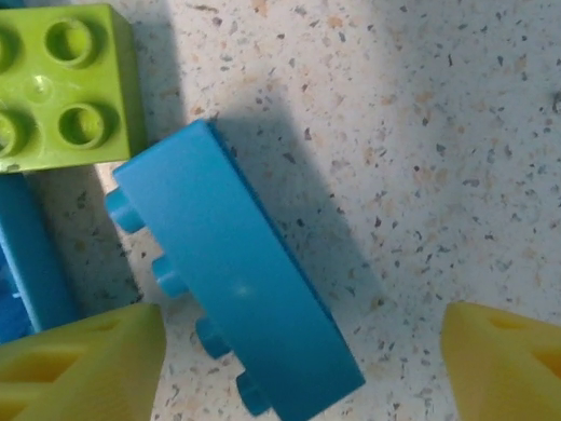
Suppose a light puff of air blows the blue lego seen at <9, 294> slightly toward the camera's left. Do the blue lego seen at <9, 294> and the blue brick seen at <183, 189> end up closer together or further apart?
further apart
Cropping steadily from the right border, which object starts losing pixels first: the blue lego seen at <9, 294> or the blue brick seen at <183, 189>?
the blue brick
